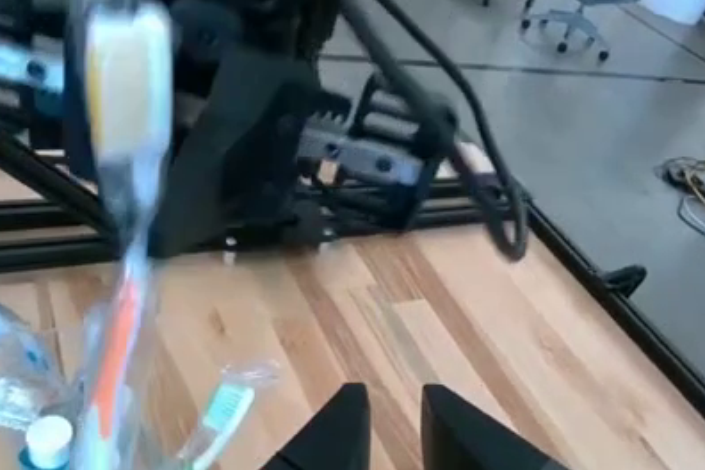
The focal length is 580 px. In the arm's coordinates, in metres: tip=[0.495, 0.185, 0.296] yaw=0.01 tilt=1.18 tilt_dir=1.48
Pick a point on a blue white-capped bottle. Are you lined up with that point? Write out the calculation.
Blue white-capped bottle: at (47, 453)
Spot straight below the gripper: below the image
Gap right in the image ≈ -0.120 m
Gap up in the image ≈ 0.099 m
Image right, in the arm's axes = (cos(yaw), sin(yaw)) = (cos(0.01), sin(0.01)) = (1.000, 0.010)
Image up, in the arm's axes = (-sin(yaw), cos(yaw)) = (-0.010, 1.000)
Move = gap right × image right + gap up × image up = -0.120 × (1.000, 0.010) + 0.099 × (-0.010, 1.000) = (-0.121, 0.098) m
New position = tip + move = (0.495, 0.185) + (-0.121, 0.098) = (0.374, 0.283) m
Distance to move = √((-0.121)² + 0.098²) = 0.156 m
Lined up (within 0.02 m)? 0.156 ≥ 0.02, so no
